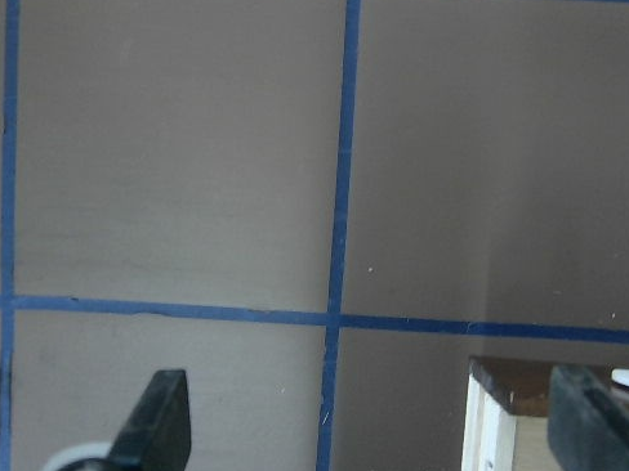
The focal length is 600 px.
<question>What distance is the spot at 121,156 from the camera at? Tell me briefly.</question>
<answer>Its depth is about 431 mm.</answer>
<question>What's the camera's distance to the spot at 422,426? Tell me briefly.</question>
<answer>Approximately 442 mm.</answer>
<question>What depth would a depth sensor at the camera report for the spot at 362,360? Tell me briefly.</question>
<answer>Close to 439 mm.</answer>
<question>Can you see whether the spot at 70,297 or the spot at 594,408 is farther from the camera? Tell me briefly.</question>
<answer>The spot at 70,297, by depth.</answer>
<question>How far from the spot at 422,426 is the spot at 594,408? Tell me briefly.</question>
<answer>Close to 342 mm.</answer>
